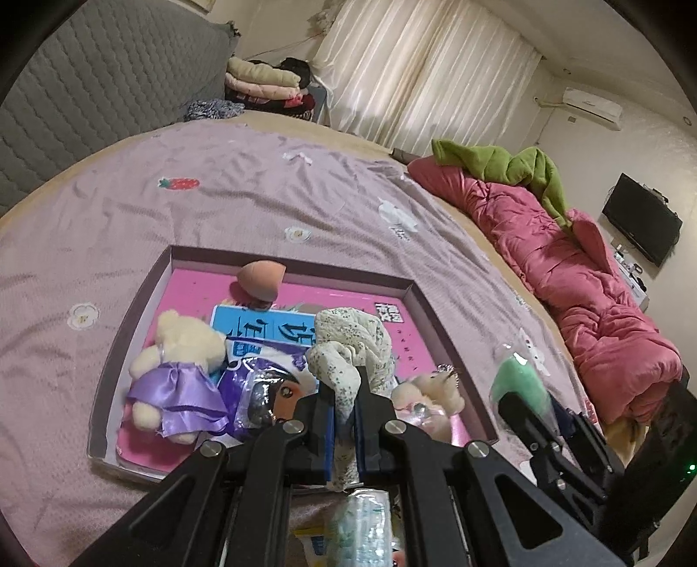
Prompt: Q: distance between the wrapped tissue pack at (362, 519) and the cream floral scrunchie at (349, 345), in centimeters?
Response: I get 9.0 cm.

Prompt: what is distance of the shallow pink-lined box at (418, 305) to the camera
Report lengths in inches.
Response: Estimated at 12.7 in.

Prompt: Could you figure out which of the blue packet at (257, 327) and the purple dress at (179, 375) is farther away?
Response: The blue packet lies farther out.

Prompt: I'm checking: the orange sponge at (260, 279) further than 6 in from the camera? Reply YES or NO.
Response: YES

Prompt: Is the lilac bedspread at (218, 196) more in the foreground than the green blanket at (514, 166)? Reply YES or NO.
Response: YES

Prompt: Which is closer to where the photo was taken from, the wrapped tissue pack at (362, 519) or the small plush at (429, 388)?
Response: That's the wrapped tissue pack.

